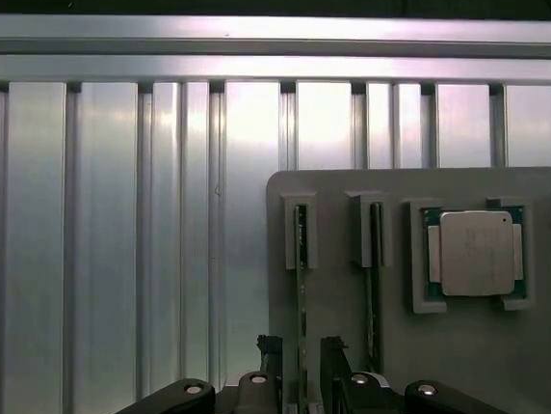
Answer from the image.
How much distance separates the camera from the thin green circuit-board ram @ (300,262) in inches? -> ~7.0 inches
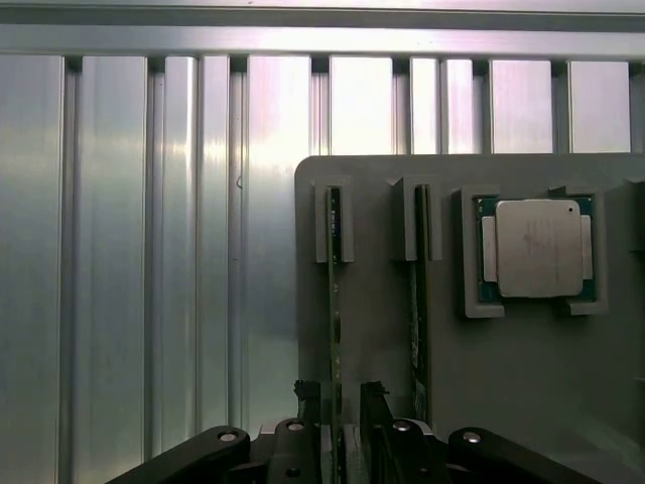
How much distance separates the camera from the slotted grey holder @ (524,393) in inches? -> ~7.2 inches
